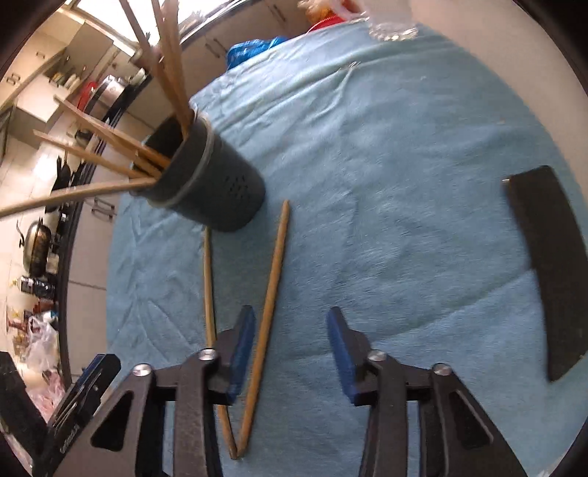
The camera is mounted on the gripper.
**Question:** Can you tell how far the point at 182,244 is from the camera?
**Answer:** 9.5 inches.

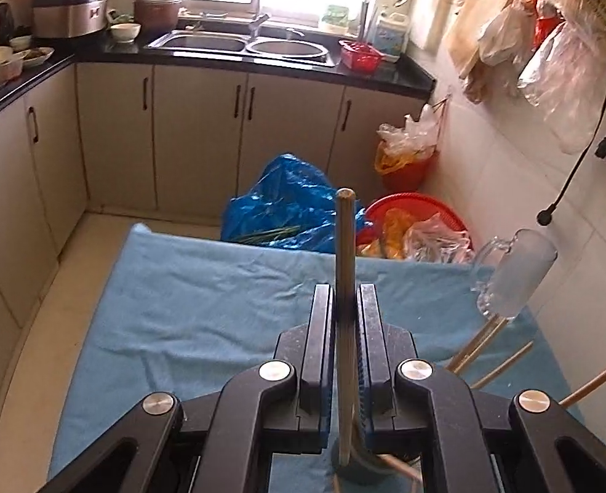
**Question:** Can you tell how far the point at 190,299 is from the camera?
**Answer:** 20.5 inches.

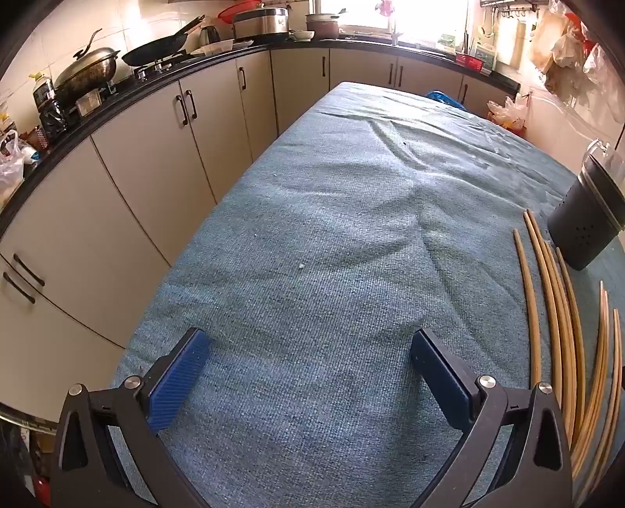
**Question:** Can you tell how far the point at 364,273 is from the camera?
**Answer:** 5.2 inches.

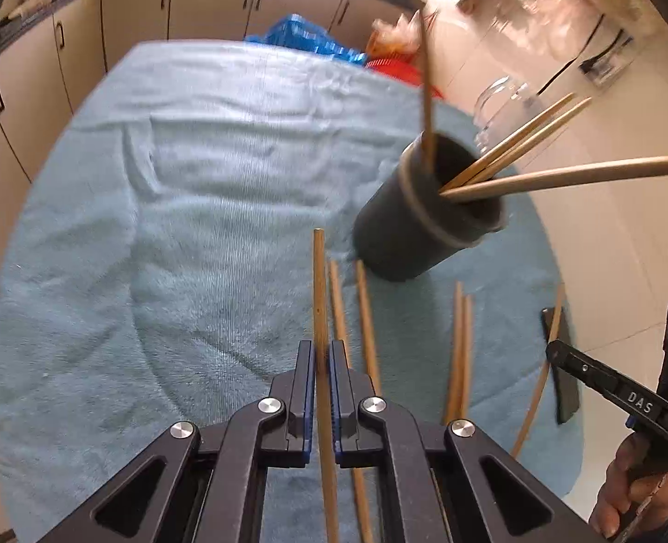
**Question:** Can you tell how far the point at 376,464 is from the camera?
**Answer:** 2.6 inches.

